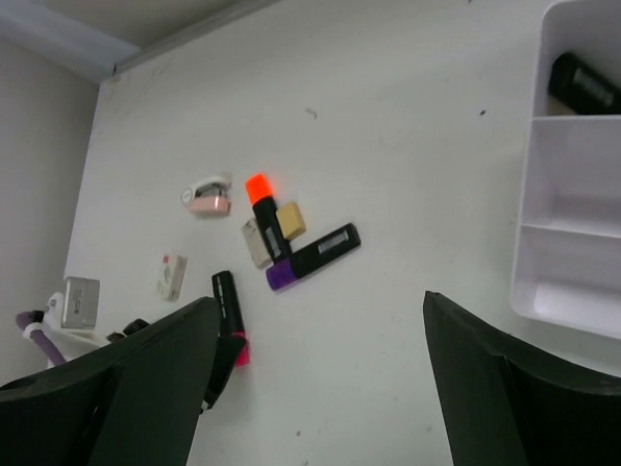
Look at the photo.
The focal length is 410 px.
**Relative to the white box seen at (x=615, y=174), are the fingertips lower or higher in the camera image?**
lower

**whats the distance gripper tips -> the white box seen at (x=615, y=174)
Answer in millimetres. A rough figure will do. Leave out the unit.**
205

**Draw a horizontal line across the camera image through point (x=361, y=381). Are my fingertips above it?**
yes

